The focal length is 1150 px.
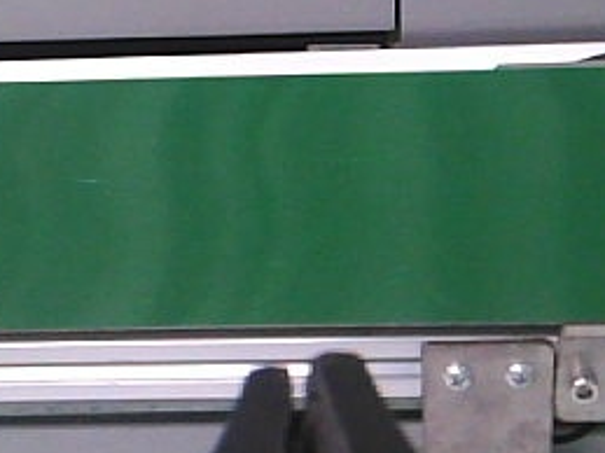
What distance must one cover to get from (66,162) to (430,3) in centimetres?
28.6

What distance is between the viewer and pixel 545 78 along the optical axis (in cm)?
41.0

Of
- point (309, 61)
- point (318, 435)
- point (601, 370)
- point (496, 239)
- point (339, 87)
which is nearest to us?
point (318, 435)

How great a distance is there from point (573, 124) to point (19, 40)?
1.129 ft

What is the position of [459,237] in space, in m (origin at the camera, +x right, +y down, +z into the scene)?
(0.045, 0.003, 0.331)

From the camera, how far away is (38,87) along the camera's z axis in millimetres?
423

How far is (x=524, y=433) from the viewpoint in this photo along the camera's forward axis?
30.8 centimetres

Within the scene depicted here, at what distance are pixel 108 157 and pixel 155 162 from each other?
17 millimetres

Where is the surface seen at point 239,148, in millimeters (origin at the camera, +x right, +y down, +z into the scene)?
(-21, -26, 379)

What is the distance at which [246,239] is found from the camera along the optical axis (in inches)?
13.19

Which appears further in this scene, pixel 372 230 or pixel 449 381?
pixel 372 230

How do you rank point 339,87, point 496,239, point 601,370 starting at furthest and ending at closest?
point 339,87, point 496,239, point 601,370

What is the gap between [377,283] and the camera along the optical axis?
313 mm

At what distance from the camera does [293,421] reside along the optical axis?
100 mm

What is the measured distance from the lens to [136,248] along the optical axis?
1.097 ft

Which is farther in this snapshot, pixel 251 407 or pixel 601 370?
pixel 601 370

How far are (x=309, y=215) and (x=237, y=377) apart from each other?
0.06m

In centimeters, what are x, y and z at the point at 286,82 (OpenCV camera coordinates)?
(-0.6, -5.2, 41.7)

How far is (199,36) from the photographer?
2.016ft

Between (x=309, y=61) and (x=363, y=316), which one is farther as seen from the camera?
(x=309, y=61)

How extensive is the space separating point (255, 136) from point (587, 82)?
12.1 centimetres

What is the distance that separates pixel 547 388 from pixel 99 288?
0.12 metres

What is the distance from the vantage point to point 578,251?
1.056 feet
